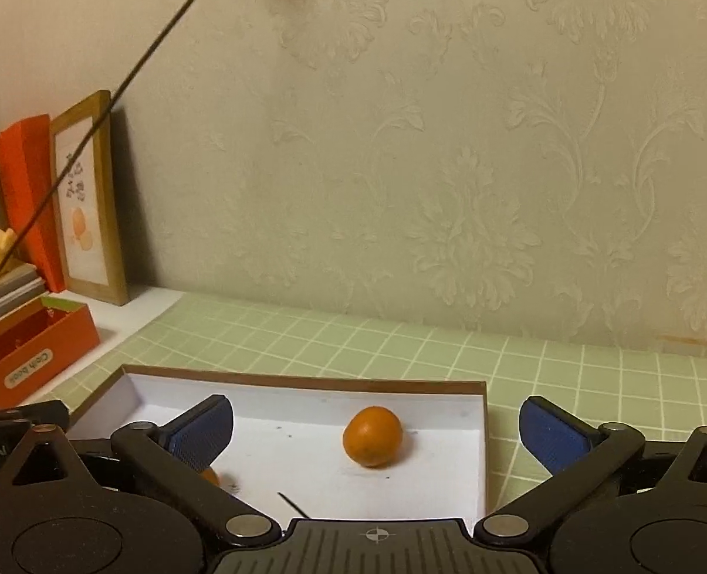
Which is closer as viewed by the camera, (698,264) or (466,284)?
(698,264)

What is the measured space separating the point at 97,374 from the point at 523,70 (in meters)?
0.543

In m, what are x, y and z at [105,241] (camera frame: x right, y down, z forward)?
(-0.395, -0.072, 0.618)

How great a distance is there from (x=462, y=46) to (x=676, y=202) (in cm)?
23.6

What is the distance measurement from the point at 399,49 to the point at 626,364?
360 millimetres

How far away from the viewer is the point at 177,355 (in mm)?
463

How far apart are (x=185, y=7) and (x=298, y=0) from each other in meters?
0.123

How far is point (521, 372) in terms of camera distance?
355 millimetres

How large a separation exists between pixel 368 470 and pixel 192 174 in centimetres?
46.1

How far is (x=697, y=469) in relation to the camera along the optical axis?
63 millimetres

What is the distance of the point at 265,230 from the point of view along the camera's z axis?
0.540 m

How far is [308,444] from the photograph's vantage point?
0.314m

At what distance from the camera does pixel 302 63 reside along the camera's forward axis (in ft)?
1.394

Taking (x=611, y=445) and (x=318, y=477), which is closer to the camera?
(x=611, y=445)

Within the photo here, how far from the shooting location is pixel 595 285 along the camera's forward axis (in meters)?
0.372

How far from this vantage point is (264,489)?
277 mm

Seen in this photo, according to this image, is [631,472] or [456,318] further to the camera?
[456,318]

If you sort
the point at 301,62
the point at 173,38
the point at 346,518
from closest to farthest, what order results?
1. the point at 346,518
2. the point at 301,62
3. the point at 173,38

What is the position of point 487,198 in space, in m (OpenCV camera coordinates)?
(0.125, -0.083, 0.394)

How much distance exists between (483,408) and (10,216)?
104.4cm

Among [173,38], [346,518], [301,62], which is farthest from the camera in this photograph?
[173,38]

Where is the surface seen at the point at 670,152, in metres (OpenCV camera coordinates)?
(0.268, -0.117, 0.290)

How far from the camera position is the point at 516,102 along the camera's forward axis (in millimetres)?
344
